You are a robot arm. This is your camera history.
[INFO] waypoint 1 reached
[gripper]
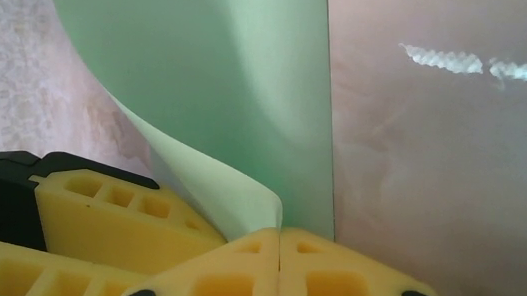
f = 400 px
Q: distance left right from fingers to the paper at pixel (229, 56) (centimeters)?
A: left by 1.4 cm
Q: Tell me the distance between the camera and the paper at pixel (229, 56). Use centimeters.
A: ~10.9 cm
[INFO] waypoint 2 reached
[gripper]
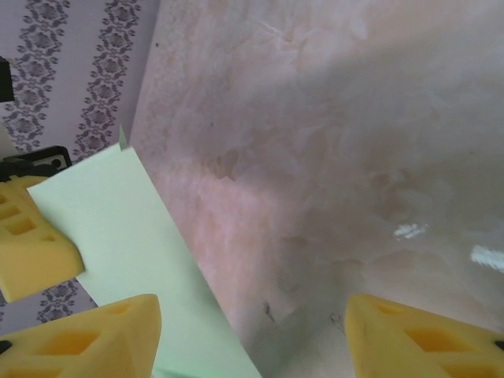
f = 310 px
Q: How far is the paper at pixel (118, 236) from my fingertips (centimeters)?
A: ~5.4 cm
